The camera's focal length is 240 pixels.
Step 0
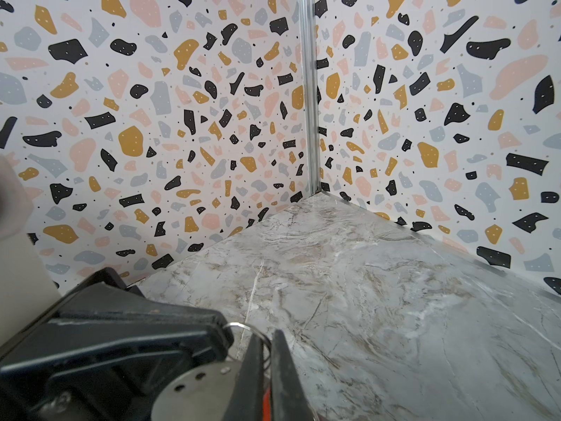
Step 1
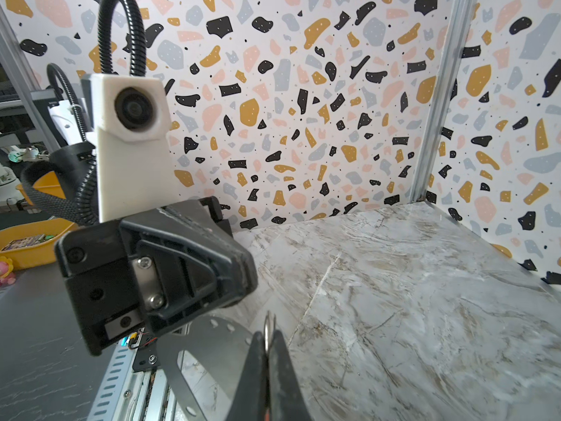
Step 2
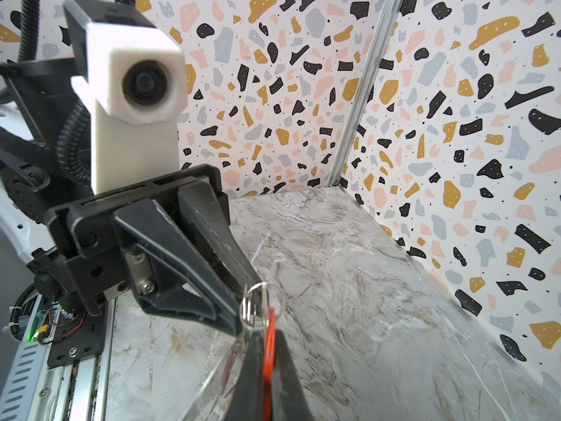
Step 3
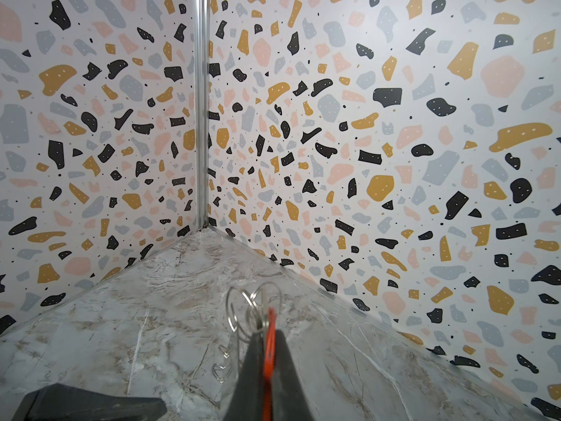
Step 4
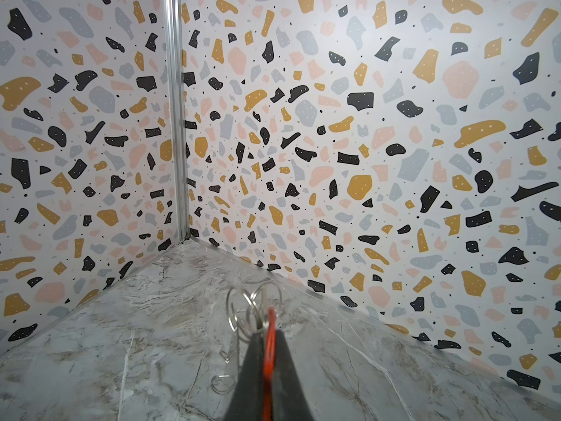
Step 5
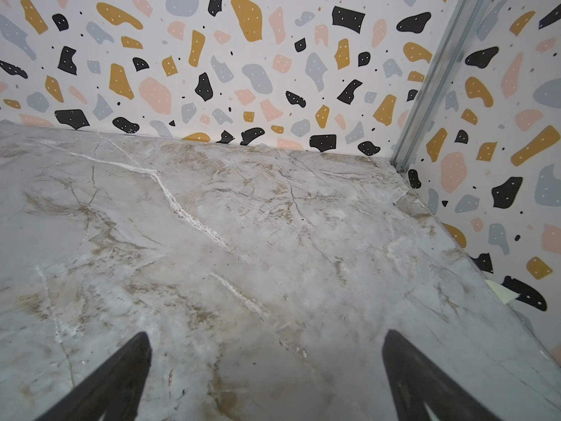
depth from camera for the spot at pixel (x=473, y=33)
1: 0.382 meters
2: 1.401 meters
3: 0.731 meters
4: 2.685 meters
1

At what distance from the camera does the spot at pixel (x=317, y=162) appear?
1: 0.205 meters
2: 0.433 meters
2

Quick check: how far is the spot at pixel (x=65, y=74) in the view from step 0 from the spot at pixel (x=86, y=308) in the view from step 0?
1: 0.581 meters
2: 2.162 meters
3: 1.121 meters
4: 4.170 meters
1

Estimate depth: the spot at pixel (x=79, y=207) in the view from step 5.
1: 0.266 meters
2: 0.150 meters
1

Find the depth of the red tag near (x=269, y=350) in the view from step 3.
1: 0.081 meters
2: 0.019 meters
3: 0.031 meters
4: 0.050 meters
1

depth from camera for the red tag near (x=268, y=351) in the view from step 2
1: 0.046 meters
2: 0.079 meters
2

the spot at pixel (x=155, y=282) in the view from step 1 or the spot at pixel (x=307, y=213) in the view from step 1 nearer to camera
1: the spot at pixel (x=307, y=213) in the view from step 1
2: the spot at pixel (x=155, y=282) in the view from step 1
2

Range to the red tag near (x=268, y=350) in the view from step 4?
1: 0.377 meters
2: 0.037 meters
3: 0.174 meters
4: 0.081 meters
4

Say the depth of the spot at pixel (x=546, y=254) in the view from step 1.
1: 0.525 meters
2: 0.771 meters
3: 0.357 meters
1

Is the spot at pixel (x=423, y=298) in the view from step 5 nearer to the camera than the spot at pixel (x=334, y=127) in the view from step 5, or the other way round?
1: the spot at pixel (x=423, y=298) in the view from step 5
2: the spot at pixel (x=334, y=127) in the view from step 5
1

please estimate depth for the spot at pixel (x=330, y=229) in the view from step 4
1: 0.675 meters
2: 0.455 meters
1

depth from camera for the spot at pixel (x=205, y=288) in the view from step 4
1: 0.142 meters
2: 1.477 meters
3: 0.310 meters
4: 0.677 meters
4

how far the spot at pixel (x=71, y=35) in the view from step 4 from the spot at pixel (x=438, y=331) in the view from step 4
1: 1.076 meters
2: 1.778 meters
1

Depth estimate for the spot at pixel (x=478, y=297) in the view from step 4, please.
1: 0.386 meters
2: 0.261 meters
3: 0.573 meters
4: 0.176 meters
3

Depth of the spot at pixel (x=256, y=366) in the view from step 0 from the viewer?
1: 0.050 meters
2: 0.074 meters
2

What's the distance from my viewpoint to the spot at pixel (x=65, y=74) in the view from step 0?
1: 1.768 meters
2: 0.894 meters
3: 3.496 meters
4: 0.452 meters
4

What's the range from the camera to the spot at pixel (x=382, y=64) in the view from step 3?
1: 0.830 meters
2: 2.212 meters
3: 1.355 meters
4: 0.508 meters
4

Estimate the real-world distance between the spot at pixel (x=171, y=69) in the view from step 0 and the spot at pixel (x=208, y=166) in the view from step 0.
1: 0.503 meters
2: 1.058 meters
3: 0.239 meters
3

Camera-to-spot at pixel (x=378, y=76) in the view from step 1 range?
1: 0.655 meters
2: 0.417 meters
1

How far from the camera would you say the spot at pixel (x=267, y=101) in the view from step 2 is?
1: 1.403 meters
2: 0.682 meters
2

